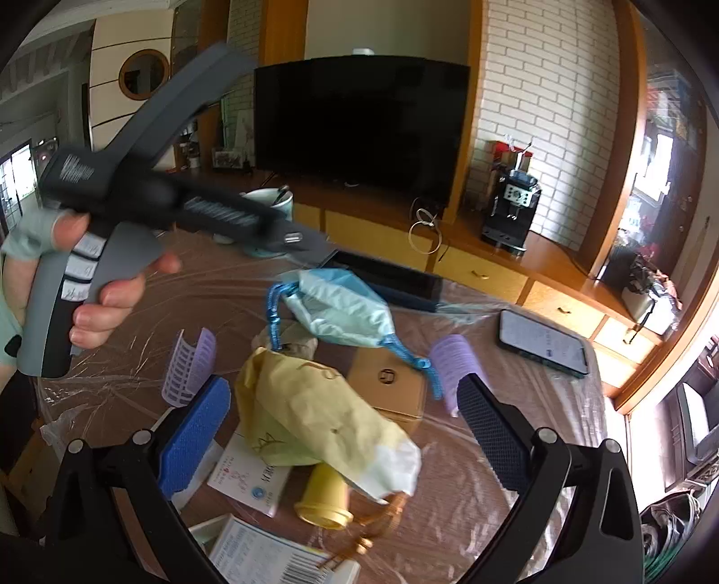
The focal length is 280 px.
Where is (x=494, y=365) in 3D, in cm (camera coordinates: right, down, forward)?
(16.8, 7.2, 27.6)

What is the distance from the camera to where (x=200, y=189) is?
0.285 ft

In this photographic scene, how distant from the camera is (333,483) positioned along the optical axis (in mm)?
165

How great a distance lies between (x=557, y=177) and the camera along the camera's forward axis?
1092 mm

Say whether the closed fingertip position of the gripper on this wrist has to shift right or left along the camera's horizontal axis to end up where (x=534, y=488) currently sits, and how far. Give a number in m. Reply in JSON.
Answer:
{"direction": "right", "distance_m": 0.044}

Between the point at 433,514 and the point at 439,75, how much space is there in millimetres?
1371

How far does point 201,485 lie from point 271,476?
2.62 inches

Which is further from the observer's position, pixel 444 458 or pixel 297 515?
pixel 444 458

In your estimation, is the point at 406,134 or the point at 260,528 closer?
the point at 260,528

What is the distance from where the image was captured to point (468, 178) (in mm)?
1379

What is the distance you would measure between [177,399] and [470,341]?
327 millimetres

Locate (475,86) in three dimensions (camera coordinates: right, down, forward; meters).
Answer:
(0.547, -0.916, 0.804)

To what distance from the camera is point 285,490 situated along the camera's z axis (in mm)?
173

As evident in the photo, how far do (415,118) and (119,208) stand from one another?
1.316 m

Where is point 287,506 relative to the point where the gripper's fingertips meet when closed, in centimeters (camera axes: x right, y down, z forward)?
(-4.6, 11.9, 3.5)

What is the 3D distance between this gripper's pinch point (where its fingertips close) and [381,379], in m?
0.087

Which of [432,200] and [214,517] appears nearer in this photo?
[214,517]

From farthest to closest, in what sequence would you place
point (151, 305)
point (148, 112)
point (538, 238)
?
point (538, 238), point (151, 305), point (148, 112)

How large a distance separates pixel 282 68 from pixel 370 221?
104.3 centimetres

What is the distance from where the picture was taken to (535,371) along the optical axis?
0.877 feet

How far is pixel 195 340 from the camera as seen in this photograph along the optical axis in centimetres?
28.1

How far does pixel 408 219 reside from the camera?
124.4cm

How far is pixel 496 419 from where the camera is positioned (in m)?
0.076

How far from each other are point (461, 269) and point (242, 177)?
5.108ft

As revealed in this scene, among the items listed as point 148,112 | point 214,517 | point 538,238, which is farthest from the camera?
point 538,238

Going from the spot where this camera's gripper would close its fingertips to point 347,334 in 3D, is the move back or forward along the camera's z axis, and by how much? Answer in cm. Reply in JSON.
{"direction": "forward", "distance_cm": 6.4}

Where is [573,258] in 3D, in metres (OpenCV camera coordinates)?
(1.274, -0.241, 1.148)
